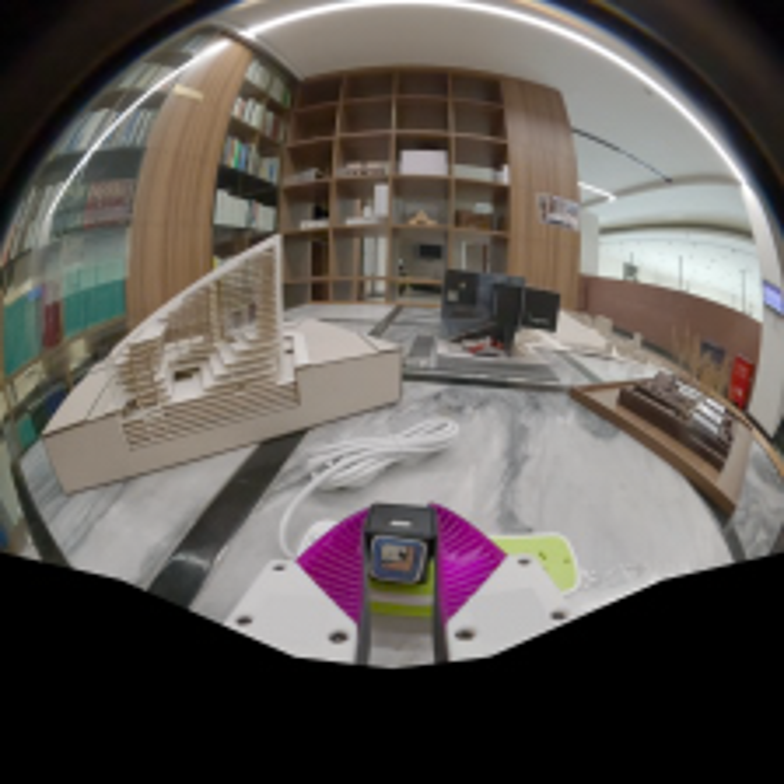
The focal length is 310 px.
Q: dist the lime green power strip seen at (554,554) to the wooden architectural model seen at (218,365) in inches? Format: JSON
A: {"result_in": 15.8}
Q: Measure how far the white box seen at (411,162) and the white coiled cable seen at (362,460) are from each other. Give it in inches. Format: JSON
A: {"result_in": 122.6}
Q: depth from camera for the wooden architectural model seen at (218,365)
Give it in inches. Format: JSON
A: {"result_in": 13.2}
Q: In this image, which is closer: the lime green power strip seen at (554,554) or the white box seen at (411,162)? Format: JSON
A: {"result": "lime green power strip"}
